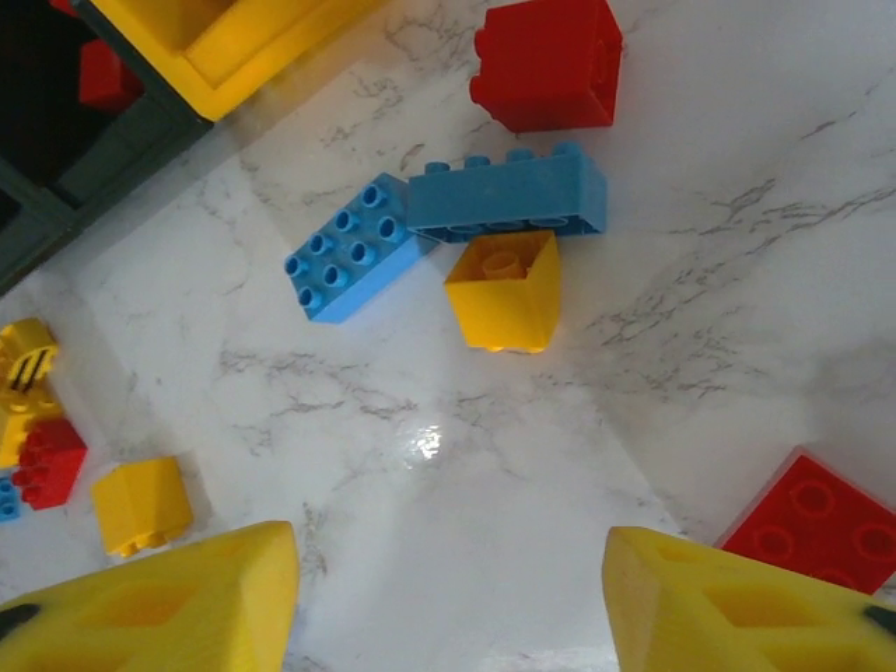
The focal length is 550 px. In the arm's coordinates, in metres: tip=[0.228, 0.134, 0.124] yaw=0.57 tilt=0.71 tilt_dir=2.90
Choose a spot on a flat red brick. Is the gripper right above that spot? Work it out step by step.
Flat red brick: pixel (807, 520)
Going straight down, the gripper lands at: (617, 462)
Offset right in the image ≈ 0.055 m
Offset up in the image ≈ -0.009 m
Image right, in the arm's axes = (cos(yaw), sin(yaw)) = (cos(0.57), sin(0.57)) = (0.842, 0.540)
Image up, in the arm's axes = (-sin(yaw), cos(yaw)) = (-0.540, 0.842)
Move = offset right × image right + offset up × image up = 0.055 × (0.842, 0.540) + (-0.009) × (-0.540, 0.842) = (0.051, 0.022) m
New position = tip + move = (0.228, 0.134) + (0.051, 0.022) = (0.279, 0.156) m
Length of the move = √(0.051² + 0.022²) = 0.056 m
Lined up (within 0.02 m)? 0.056 ≥ 0.02, so no
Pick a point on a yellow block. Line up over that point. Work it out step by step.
Yellow block: pixel (506, 289)
Going straight down, the gripper lands at: (617, 462)
Offset right in the image ≈ -0.027 m
Offset up in the image ≈ 0.058 m
Image right, in the arm's axes = (cos(yaw), sin(yaw)) = (cos(0.57), sin(0.57)) = (0.842, 0.540)
Image up, in the arm's axes = (-sin(yaw), cos(yaw)) = (-0.540, 0.842)
Move = offset right × image right + offset up × image up = -0.027 × (0.842, 0.540) + 0.058 × (-0.540, 0.842) = (-0.054, 0.034) m
New position = tip + move = (0.228, 0.134) + (-0.054, 0.034) = (0.174, 0.168) m
Length of the move = √((-0.054)² + 0.034²) = 0.064 m
Lined up to begin with (within 0.02 m)? 0.064 ≥ 0.02, so no
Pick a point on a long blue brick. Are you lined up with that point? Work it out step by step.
Long blue brick: pixel (508, 193)
Going straight down, the gripper lands at: (617, 462)
Offset right in the image ≈ -0.024 m
Offset up in the image ≈ 0.088 m
Image right, in the arm's axes = (cos(yaw), sin(yaw)) = (cos(0.57), sin(0.57)) = (0.842, 0.540)
Image up, in the arm's axes = (-sin(yaw), cos(yaw)) = (-0.540, 0.842)
Move = offset right × image right + offset up × image up = -0.024 × (0.842, 0.540) + 0.088 × (-0.540, 0.842) = (-0.068, 0.061) m
New position = tip + move = (0.228, 0.134) + (-0.068, 0.061) = (0.160, 0.195) m
Length of the move = √((-0.068)² + 0.061²) = 0.091 m
Lined up (within 0.02 m)? 0.091 ≥ 0.02, so no
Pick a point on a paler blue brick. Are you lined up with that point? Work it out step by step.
Paler blue brick: pixel (346, 256)
Going straight down, the gripper lands at: (617, 462)
Offset right in the image ≈ -0.102 m
Offset up in the image ≈ 0.078 m
Image right, in the arm's axes = (cos(yaw), sin(yaw)) = (cos(0.57), sin(0.57)) = (0.842, 0.540)
Image up, in the arm's axes = (-sin(yaw), cos(yaw)) = (-0.540, 0.842)
Move = offset right × image right + offset up × image up = -0.102 × (0.842, 0.540) + 0.078 × (-0.540, 0.842) = (-0.128, 0.011) m
New position = tip + move = (0.228, 0.134) + (-0.128, 0.011) = (0.100, 0.145) m
Length of the move = √((-0.128)² + 0.011²) = 0.128 m
Lined up (within 0.02 m)? 0.128 ≥ 0.02, so no
